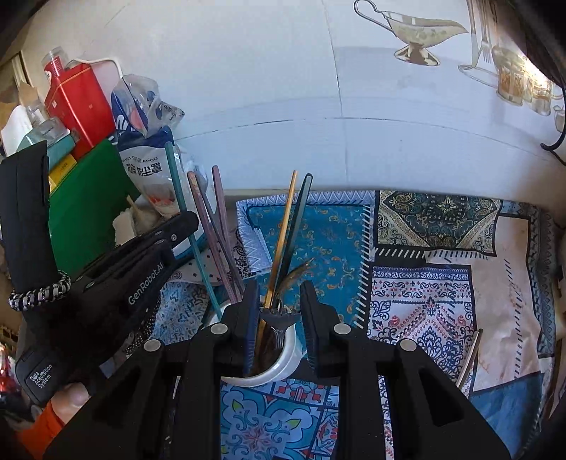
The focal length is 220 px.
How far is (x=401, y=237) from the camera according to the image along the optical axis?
0.304 m

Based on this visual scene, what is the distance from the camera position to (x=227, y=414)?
0.202 meters

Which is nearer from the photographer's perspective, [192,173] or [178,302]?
[192,173]

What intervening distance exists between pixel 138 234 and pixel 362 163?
39.2 centimetres

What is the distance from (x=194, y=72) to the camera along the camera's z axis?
22.8 centimetres

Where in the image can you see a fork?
[279, 318]

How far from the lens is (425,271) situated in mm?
255

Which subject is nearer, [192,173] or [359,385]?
[359,385]

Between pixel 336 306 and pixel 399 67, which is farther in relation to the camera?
pixel 336 306

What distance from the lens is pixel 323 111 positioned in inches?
9.49

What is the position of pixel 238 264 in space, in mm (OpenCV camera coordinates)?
(-61, 50, 345)

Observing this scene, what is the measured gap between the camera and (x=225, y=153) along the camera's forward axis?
341mm

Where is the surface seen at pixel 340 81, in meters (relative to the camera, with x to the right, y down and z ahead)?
(0.075, -0.177, 0.202)

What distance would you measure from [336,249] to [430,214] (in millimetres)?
168

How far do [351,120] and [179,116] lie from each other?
0.722ft

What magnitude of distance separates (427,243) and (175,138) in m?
0.462

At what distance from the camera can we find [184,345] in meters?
0.069

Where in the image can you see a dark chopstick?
[296, 229]

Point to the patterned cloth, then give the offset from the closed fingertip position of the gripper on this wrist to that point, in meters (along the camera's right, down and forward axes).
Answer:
(424, 301), offset (0.199, 0.055, 0.106)

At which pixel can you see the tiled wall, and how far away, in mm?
(265, 88), 235 mm

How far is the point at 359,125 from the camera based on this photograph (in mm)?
240
